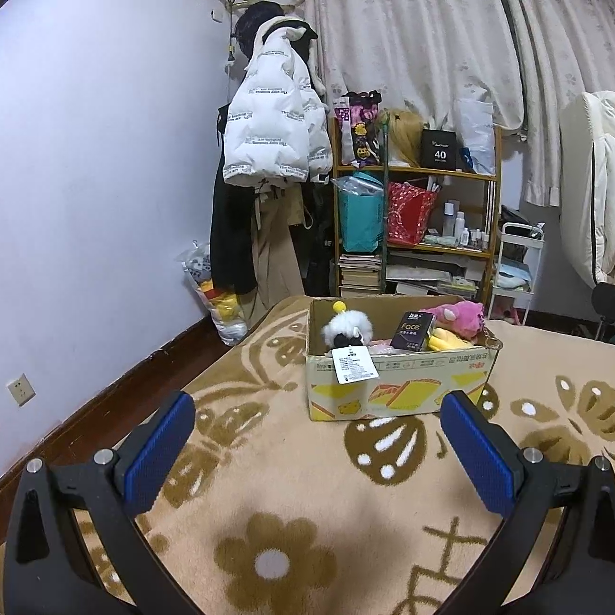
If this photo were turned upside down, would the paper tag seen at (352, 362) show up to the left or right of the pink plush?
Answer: right
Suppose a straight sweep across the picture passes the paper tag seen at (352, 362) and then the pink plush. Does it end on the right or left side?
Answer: right
